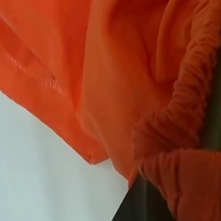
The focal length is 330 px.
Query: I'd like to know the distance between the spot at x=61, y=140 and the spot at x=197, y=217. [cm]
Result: ~13.1 cm
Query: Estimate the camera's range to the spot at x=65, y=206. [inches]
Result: I'd estimate 7.1 in.
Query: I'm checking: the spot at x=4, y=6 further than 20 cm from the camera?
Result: No
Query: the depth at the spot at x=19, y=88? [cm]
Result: It's 18.0 cm away.
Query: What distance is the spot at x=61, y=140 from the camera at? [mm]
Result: Estimated at 182 mm.
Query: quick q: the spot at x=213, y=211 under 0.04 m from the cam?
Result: No
